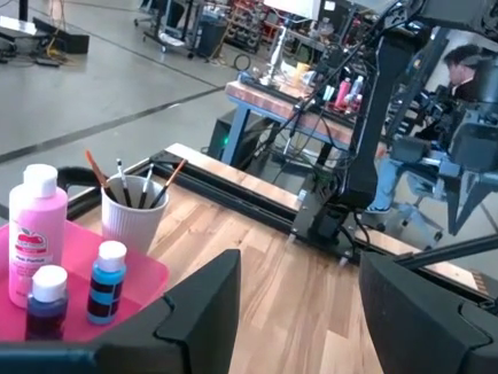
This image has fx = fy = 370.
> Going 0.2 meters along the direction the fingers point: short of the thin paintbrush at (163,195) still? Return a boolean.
True
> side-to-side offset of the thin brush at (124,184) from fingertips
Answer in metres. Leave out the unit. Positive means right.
-0.204
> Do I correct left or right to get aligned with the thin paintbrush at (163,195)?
left
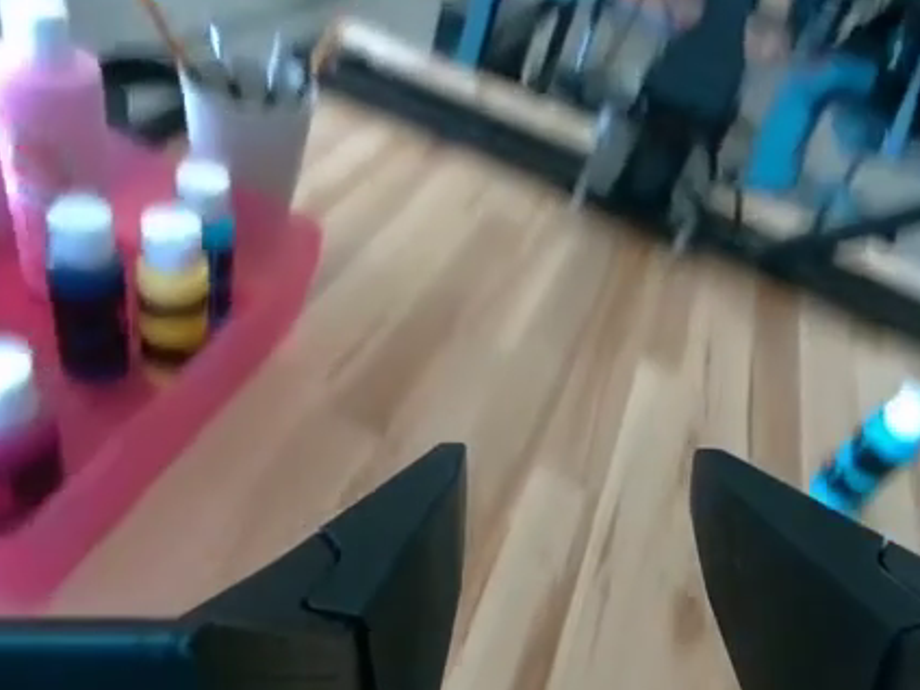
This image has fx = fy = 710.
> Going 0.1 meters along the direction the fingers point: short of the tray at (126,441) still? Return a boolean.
True
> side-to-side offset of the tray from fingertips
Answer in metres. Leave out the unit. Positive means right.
-0.175
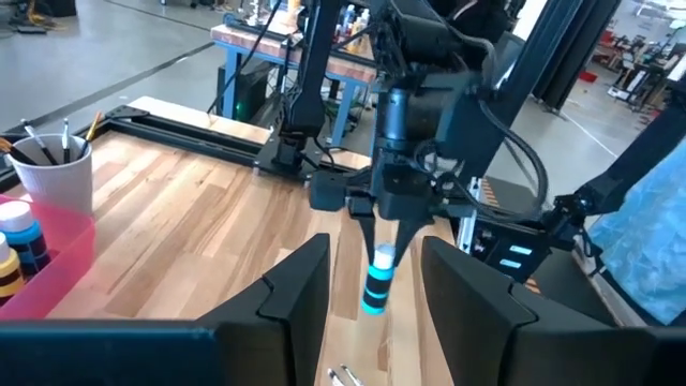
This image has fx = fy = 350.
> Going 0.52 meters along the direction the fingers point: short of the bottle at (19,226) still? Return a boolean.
False
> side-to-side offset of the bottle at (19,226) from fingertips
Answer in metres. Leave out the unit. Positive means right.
-0.354
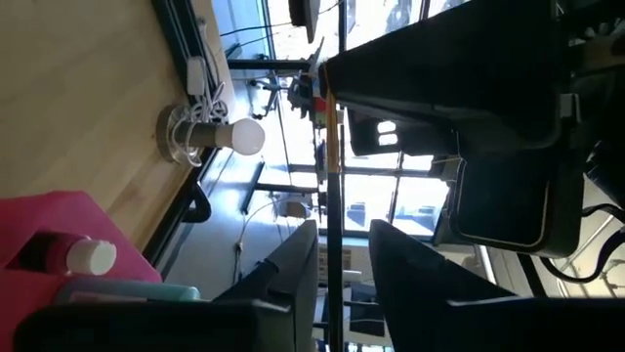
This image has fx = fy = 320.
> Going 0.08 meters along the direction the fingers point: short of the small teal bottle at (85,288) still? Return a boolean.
True
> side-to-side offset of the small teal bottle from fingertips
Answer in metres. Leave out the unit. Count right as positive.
-0.250
